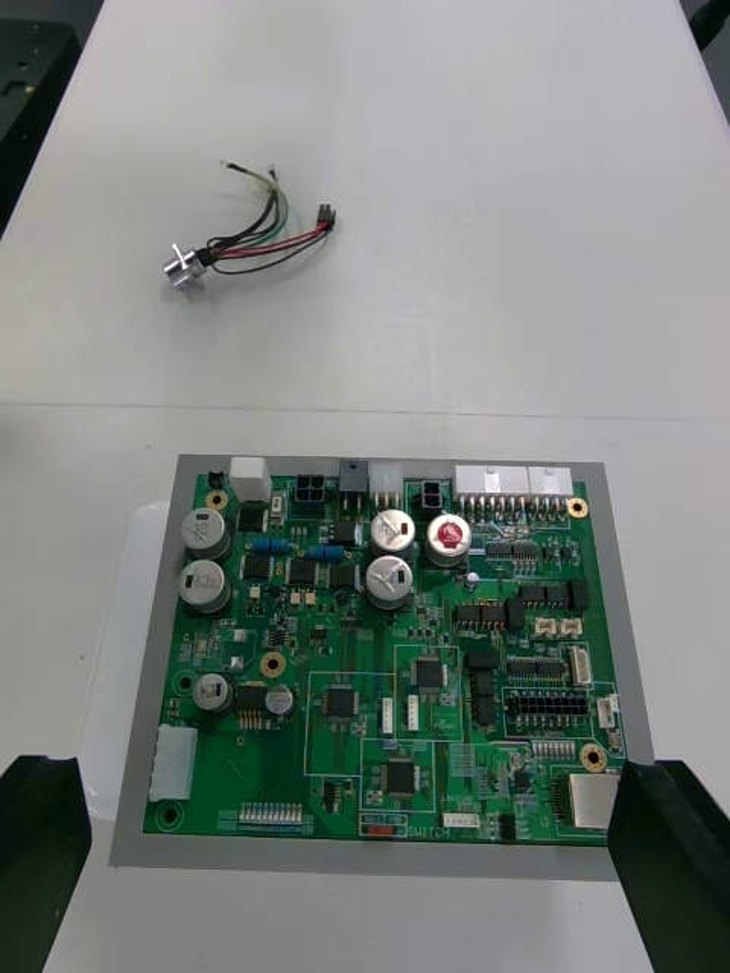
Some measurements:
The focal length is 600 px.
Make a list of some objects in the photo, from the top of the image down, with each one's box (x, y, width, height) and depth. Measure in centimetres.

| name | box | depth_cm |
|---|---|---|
| wire harness with connector | [164, 161, 172, 129] | 52.5 |
| green circuit board | [144, 474, 481, 371] | 22.2 |

